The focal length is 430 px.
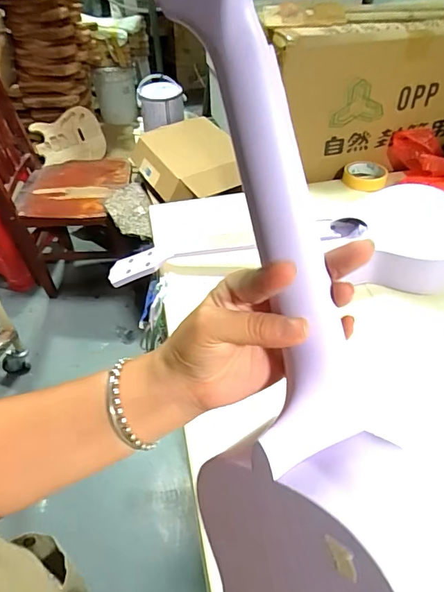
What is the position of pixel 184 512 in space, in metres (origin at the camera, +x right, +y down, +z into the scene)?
(-0.099, 0.578, 1.143)

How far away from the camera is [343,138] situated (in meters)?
0.871

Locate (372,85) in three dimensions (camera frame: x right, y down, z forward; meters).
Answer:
(0.281, -0.393, 0.793)

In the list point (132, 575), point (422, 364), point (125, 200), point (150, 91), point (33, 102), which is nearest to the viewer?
point (422, 364)

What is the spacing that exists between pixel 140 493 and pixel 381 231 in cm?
95.5

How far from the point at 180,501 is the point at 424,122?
1.106m

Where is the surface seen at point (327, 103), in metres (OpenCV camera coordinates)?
(0.202, -0.369, 0.811)

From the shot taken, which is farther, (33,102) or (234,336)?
(33,102)

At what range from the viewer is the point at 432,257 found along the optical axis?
62.8cm

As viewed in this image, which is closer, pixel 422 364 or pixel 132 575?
pixel 422 364

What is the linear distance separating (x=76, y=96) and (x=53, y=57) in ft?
0.743

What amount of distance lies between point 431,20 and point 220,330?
83.5cm

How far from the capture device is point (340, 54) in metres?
0.741

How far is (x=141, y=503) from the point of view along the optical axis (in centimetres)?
116.8

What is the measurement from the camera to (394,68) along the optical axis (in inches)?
30.46

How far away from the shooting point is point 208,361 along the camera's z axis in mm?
245

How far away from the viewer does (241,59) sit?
0.712 feet

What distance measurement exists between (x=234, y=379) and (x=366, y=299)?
0.462 meters

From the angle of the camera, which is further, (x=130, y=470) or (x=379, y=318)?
(x=130, y=470)

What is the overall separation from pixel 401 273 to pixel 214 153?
1.040m

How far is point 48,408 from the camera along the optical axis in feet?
0.953

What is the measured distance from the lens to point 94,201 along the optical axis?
1470 mm

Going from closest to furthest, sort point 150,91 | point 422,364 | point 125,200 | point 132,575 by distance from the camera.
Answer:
1. point 422,364
2. point 132,575
3. point 125,200
4. point 150,91
